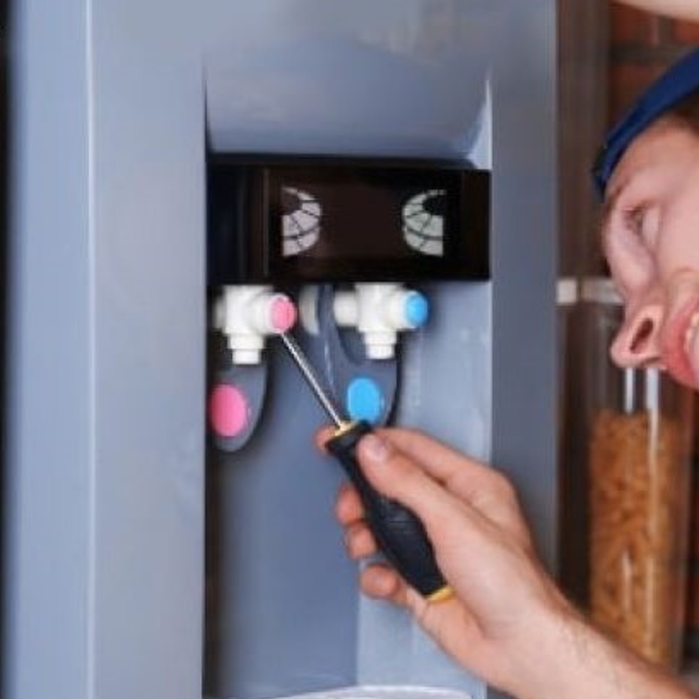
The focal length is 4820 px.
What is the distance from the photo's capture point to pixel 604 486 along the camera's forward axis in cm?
369

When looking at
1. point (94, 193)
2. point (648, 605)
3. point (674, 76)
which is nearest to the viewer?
point (94, 193)

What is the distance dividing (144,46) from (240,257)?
17 centimetres

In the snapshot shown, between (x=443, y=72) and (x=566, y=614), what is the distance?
0.31 meters

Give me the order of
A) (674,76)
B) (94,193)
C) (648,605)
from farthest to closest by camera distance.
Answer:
(648,605) > (674,76) > (94,193)

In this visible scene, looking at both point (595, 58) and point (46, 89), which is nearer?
point (46, 89)

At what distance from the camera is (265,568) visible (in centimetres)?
268

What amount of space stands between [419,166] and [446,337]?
0.14 m

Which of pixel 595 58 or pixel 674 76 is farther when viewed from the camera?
pixel 595 58

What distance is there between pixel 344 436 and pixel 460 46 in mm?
229

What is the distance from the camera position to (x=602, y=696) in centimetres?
266

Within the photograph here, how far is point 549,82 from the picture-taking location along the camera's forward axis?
2.81m

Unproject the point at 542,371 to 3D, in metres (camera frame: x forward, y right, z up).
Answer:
(2.82, 0.11, -0.01)

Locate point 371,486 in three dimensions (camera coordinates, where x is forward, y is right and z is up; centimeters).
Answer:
(267, 1, -8)

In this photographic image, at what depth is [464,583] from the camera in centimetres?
267

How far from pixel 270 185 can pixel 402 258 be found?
0.15m

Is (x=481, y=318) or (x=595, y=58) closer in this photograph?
(x=481, y=318)

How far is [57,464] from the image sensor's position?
95.1 inches

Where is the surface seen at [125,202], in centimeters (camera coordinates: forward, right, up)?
(240, -11, 7)

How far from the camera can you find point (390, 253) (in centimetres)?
264

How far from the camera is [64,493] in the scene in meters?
2.41

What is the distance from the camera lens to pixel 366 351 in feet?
8.94

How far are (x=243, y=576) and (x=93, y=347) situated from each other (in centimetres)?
31
